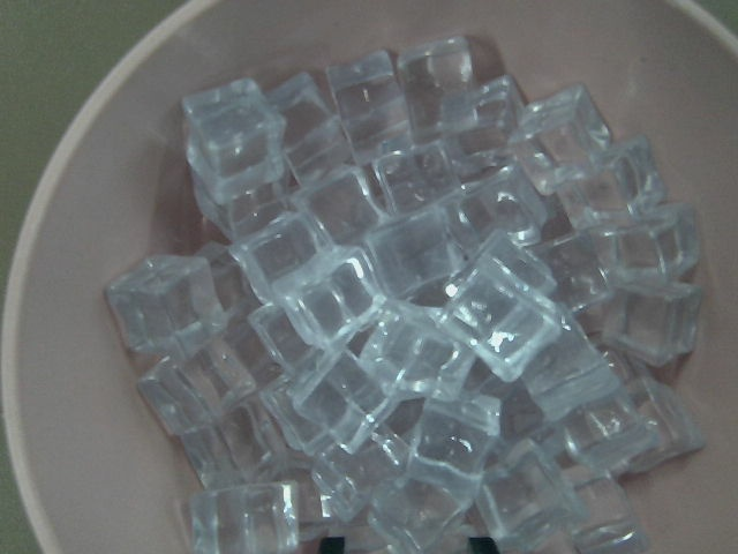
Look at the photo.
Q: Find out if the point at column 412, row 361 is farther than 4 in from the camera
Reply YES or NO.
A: YES
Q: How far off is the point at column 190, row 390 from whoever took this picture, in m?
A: 0.154 m
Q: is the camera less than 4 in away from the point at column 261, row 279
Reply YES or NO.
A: NO
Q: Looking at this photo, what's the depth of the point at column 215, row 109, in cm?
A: 13.4 cm
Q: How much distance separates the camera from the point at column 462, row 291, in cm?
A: 14.6 cm
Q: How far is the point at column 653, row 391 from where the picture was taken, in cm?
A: 16.4 cm
